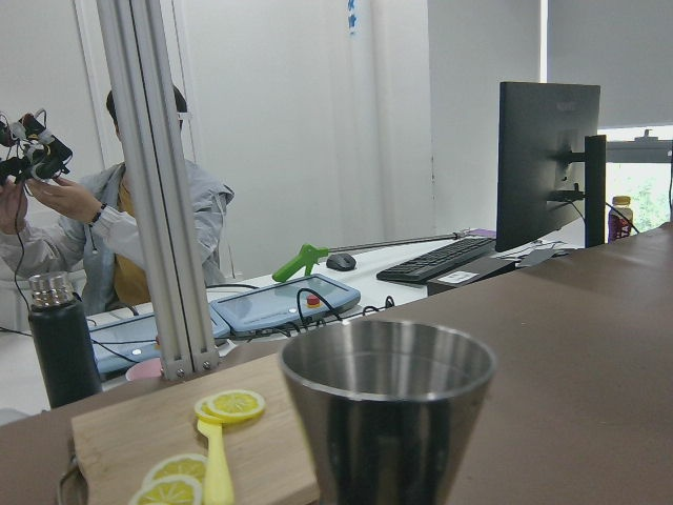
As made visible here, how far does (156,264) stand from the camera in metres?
0.569

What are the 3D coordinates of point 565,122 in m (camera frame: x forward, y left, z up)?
(1.053, -0.491, 0.286)

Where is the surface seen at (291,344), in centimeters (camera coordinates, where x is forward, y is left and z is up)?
(23.7, 2.2, -4.3)

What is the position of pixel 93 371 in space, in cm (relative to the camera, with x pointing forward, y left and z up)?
(71.3, 35.6, -17.0)

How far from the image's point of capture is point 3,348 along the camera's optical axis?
1.048 m

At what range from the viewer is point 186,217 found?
0.579m

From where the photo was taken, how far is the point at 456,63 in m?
2.358

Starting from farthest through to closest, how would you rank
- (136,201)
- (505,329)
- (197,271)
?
(505,329) > (197,271) > (136,201)

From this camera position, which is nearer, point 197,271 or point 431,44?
point 197,271

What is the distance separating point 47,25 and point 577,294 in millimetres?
2325

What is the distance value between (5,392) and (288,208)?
2.069 metres

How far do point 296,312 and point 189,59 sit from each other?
187.7cm

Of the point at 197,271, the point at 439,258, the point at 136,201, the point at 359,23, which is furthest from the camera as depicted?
the point at 359,23

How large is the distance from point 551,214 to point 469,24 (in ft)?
5.400

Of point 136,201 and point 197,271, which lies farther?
point 197,271

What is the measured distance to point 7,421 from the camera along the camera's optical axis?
0.669 metres

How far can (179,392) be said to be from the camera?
1.768ft

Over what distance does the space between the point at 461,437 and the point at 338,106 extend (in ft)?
9.122

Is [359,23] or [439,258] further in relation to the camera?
[359,23]

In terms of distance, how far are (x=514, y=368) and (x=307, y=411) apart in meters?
0.428

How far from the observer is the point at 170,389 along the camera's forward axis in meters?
0.549

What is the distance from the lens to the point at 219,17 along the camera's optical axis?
245.1 centimetres

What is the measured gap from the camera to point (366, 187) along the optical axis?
2706 mm
